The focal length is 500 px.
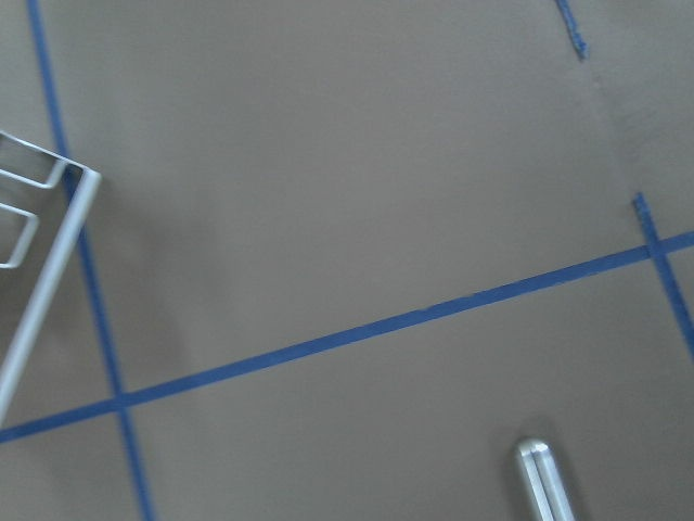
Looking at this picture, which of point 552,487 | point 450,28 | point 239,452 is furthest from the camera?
point 450,28

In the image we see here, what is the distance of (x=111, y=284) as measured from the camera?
1.255 ft

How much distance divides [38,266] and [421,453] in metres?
0.319

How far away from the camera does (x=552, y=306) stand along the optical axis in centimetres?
35.0

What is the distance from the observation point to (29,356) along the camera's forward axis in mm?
382

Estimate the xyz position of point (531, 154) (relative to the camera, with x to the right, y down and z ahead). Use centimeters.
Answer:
(13.3, -7.9, 36.4)

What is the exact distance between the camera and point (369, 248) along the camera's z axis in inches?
14.47

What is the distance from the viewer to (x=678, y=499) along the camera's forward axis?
32.7cm

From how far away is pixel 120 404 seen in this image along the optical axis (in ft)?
1.216

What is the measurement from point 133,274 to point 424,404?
0.772 ft

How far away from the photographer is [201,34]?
0.401 metres

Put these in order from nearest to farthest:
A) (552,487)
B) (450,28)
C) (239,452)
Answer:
(552,487) → (239,452) → (450,28)

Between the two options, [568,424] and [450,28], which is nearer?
[568,424]

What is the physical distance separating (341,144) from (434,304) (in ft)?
0.450

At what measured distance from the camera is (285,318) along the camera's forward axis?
36.7 cm

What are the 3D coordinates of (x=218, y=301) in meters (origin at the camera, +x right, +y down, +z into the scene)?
(-0.095, 0.028, 0.373)

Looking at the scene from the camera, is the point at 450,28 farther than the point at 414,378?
Yes

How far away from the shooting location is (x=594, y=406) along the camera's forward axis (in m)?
0.339

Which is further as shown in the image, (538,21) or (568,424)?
(538,21)

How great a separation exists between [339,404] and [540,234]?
185 mm

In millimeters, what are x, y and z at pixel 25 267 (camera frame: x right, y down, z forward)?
(-250, 3, 390)

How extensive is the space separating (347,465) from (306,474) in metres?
0.030

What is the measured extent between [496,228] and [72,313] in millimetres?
322
